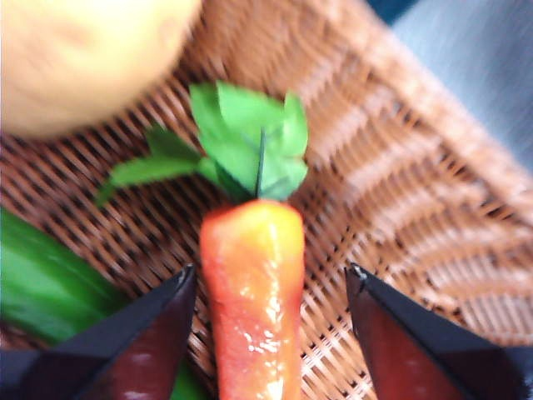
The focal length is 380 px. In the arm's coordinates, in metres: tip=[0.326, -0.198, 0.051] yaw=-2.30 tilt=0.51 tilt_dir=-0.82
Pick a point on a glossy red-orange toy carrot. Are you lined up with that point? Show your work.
Glossy red-orange toy carrot: pixel (251, 291)
Where the gripper would land: (272, 277)
Error right in the picture ≈ -0.007 m
Error up in the picture ≈ -0.004 m
Picture right, in the arm's axes = (cos(yaw), sin(yaw)) = (cos(-2.30), sin(-2.30)) = (-0.666, -0.746)
Picture up, in the arm's axes = (-sin(yaw), cos(yaw)) = (0.746, -0.666)
Move = error right * picture right + error up * picture up = -0.007 * (-0.666, -0.746) + (-0.004) * (0.746, -0.666) = (0.002, 0.008) m
Goal = tip + move = (0.326, -0.198) + (0.002, 0.008) = (0.328, -0.190) m
Length of the move = sqrt(0.002^2 + 0.008^2) = 0.008 m
Lined up (within 0.02 m)? 0.008 < 0.02, so yes
